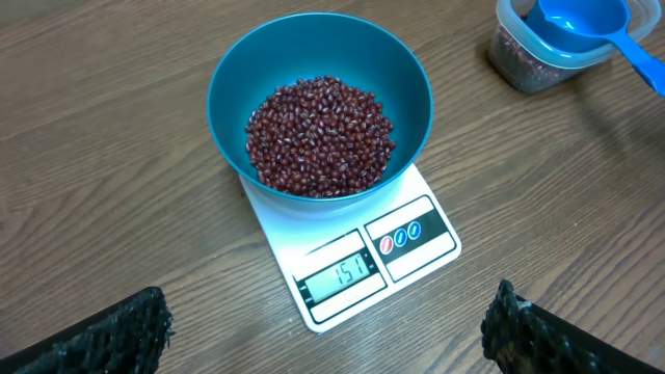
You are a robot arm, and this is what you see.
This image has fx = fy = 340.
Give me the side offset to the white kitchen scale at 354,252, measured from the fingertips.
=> 0.018 m right
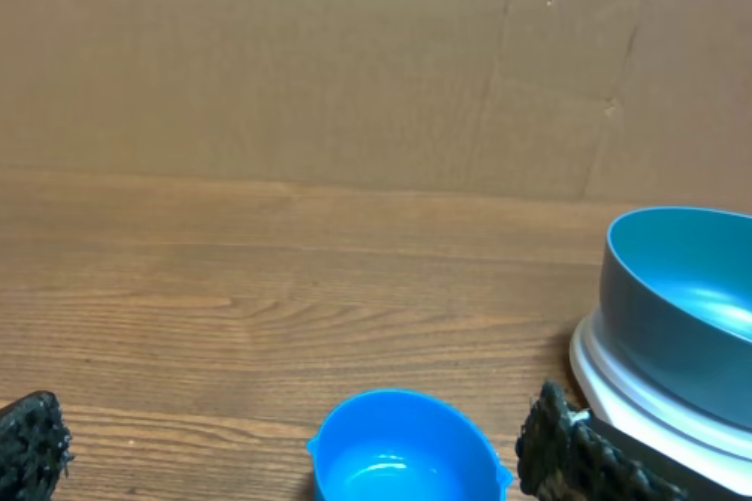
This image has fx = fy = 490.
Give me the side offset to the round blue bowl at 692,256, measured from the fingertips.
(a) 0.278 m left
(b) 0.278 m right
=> b
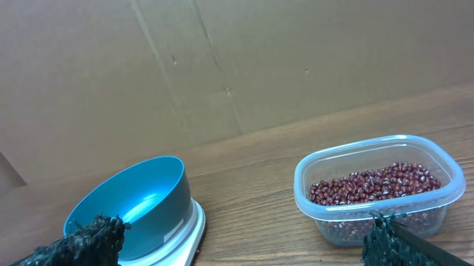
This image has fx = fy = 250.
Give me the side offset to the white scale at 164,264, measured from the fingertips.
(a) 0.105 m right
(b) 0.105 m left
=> b
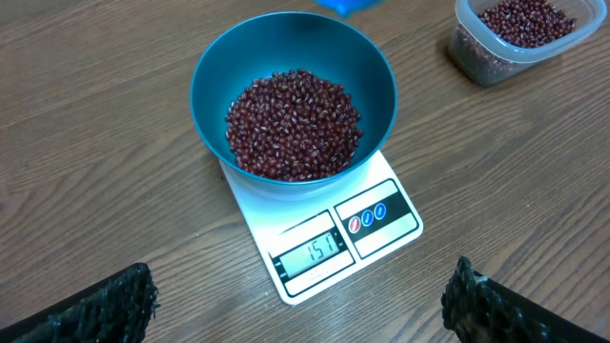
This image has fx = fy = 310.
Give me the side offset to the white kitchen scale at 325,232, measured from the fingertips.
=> 0.018 m right
